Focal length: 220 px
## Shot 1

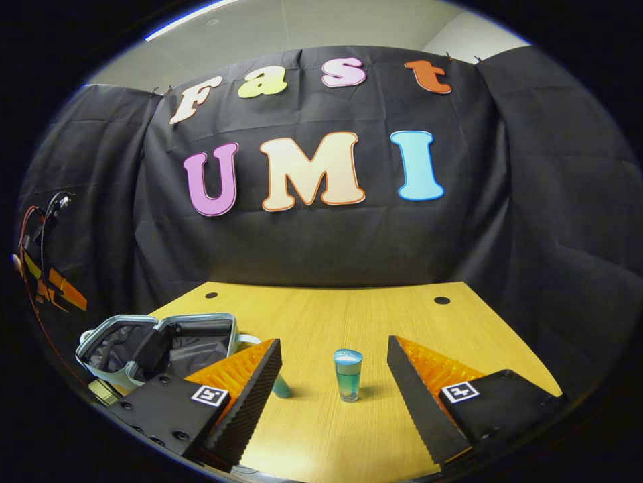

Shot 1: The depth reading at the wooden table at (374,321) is 55 centimetres.
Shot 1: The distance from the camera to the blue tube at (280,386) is 29 centimetres.
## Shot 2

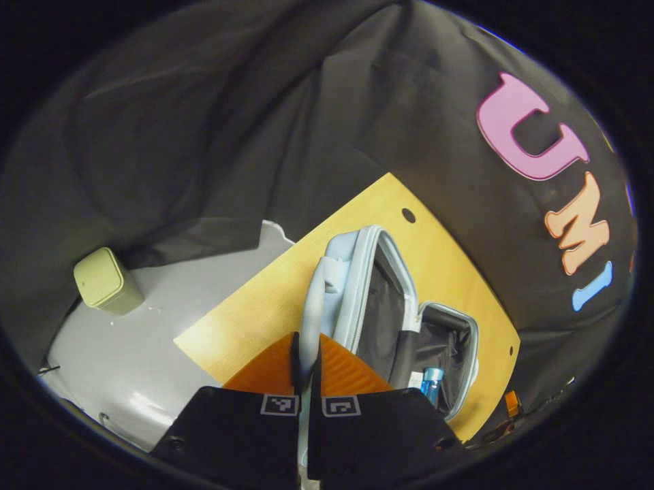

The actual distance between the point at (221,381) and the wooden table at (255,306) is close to 13 centimetres.
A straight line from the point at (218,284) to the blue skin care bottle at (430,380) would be 94 centimetres long.
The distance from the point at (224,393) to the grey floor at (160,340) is 96 centimetres.
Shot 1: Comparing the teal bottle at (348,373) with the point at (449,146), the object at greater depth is the point at (449,146).
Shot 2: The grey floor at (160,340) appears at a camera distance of 63 centimetres.
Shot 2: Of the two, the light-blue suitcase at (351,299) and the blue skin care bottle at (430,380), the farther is the blue skin care bottle.
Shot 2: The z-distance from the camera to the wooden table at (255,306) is 28 centimetres.
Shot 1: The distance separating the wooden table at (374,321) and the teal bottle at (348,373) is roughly 32 centimetres.
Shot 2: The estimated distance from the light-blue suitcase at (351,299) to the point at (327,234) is 26 centimetres.
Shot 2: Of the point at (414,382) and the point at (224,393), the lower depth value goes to the point at (224,393).
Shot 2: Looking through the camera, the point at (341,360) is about 10 centimetres away.
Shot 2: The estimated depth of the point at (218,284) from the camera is 91 centimetres.
